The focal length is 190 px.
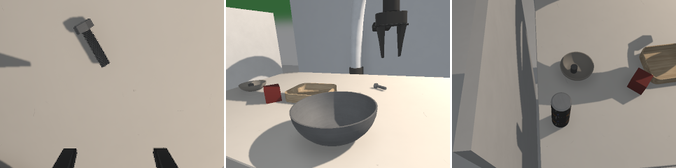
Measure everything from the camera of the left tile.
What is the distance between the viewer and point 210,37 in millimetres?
216

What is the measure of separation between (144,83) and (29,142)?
0.203 m

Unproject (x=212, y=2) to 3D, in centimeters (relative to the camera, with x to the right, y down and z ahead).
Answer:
(12.1, -10.0, 19.9)

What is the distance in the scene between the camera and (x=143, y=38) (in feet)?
0.717

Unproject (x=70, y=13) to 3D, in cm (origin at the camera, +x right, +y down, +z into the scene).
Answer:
(-4.6, -8.0, 20.7)

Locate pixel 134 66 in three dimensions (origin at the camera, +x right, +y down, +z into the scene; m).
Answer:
(0.027, -0.021, 0.232)

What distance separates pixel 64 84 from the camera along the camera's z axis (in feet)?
0.791

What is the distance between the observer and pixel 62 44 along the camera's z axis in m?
0.221

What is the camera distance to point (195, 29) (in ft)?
0.698

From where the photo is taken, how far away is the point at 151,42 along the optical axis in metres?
0.221

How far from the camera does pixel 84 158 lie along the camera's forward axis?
0.960 ft

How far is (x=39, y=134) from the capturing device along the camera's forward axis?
0.274 m

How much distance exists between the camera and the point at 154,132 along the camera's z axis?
27.2 cm
